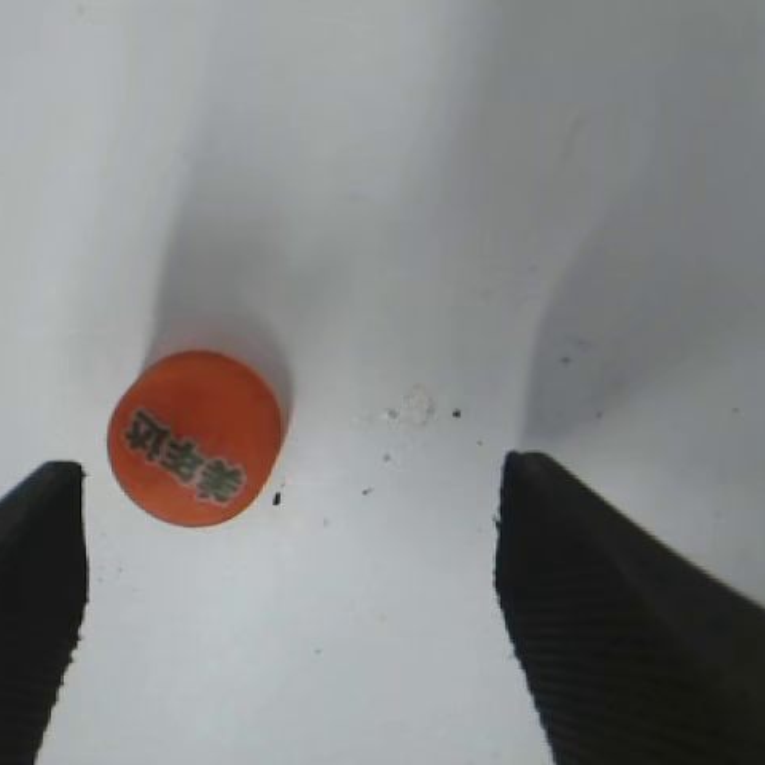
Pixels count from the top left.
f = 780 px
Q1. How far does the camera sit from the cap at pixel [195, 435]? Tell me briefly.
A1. I'd say 4.7 in.

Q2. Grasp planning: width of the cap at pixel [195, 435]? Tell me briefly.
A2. Just about 1.0 in.

